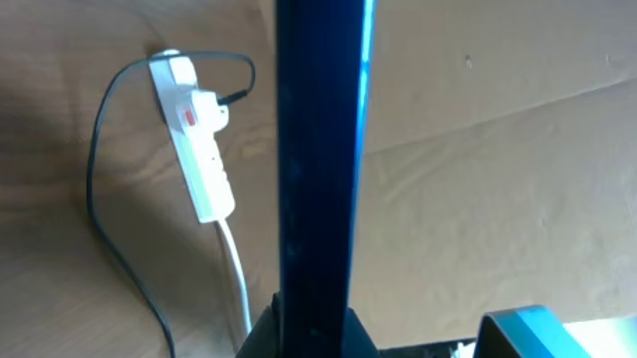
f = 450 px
Prompt: Give me the range from the camera to the surface at [167, 291]. (in centimeters) Answer in a sentence.
Response: The photo places the surface at [167, 291] at a depth of 46.1 cm.

Prompt: Is it more than 40 cm from the camera to the surface at [615, 183]? Answer yes or no.
Response: yes

Prompt: Say the depth of the surface at [98, 330]. (in centimeters) Answer in a sentence.
Response: Along the camera's viewing axis, the surface at [98, 330] is 36.9 cm out.

Prompt: How distant is the surface at [112, 120] from the surface at [273, 134]? (in centimeters) Reply in plain English.
Response: Straight-line distance, the surface at [273, 134] to the surface at [112, 120]: 43.0 cm.

Prompt: Estimate the camera's range to the surface at [112, 120]. (in centimeters) Answer in a sentence.
Response: By my estimate, the surface at [112, 120] is 44.5 cm from the camera.

Prompt: What's the range from the camera to the surface at [273, 134]? (in centimeters) Answer in a sentence.
Response: From the viewpoint of this photo, the surface at [273, 134] is 85.7 cm away.

